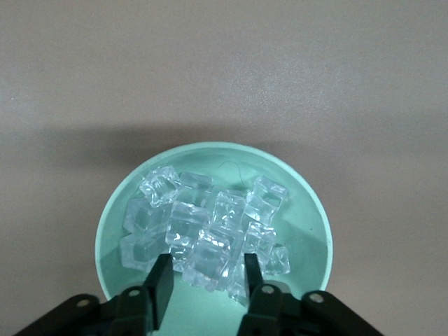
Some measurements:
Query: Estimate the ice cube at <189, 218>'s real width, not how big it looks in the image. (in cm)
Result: 2cm
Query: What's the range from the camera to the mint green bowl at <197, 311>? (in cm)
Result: 19cm
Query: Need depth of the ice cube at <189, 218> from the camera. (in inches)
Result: 7in
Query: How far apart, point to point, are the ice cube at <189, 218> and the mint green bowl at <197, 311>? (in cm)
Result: 7cm
